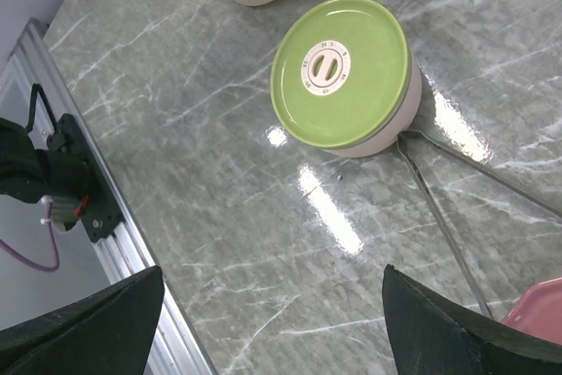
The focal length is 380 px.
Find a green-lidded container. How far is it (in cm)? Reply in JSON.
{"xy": [343, 70], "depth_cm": 29.8}
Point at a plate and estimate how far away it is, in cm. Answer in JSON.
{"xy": [559, 304], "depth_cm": 28.1}
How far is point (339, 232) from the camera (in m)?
0.375
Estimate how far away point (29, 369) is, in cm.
7.3
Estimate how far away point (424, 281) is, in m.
0.337
